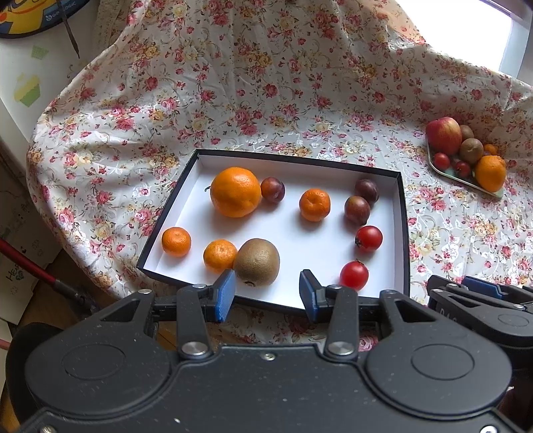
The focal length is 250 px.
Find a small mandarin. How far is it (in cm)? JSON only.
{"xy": [176, 242], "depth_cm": 29.5}
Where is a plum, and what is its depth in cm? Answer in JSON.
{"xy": [272, 189], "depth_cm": 32.7}
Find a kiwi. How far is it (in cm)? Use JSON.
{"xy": [258, 261], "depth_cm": 25.9}
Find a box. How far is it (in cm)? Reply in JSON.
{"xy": [401, 232], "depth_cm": 27.7}
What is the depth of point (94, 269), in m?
0.307
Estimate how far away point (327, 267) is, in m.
0.288
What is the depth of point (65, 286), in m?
0.530
